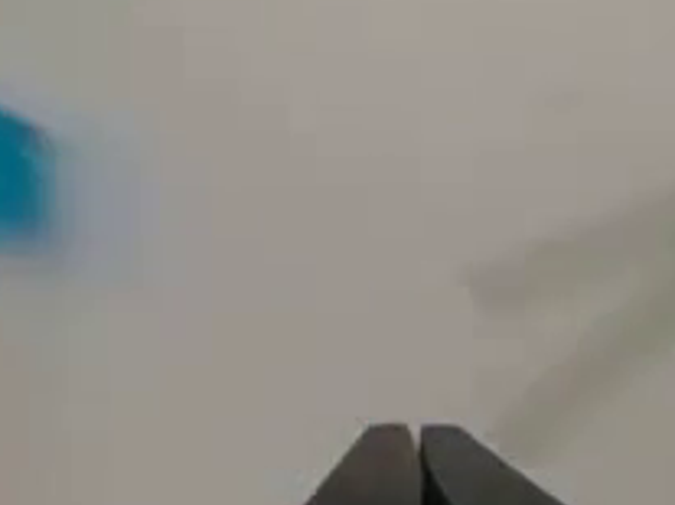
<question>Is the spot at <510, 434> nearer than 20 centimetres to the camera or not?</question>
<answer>no</answer>
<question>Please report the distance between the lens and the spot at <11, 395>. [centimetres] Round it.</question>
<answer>Somewhere near 51 centimetres.</answer>
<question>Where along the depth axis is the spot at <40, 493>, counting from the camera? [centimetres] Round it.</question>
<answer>Maybe 50 centimetres.</answer>
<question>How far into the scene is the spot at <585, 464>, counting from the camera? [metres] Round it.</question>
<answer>I'd estimate 0.37 metres.</answer>
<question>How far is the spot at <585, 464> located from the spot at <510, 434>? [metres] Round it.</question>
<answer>Somewhere around 0.03 metres.</answer>
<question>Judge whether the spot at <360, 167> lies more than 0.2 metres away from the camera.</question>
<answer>yes</answer>
